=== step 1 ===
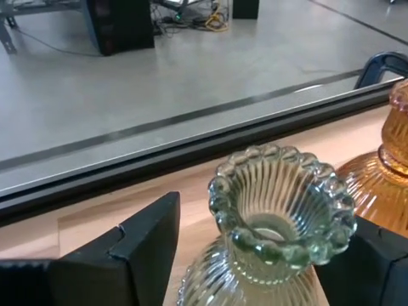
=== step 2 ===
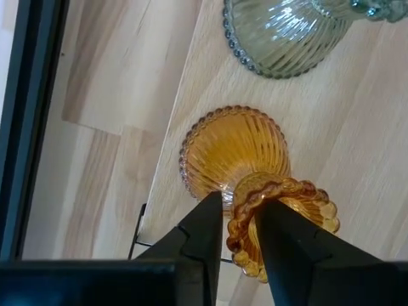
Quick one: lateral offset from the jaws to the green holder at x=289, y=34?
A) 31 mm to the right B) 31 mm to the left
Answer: A
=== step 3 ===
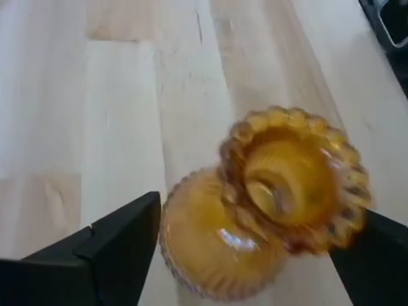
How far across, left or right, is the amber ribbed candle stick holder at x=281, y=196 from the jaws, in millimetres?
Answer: 8 mm to the right
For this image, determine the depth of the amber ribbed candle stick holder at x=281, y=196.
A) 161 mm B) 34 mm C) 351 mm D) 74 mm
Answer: D
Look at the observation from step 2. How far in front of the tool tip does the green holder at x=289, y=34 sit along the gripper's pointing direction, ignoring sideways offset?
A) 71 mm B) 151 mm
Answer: A
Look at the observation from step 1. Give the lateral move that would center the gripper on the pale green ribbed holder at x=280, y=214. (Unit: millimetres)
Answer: 10 mm to the right
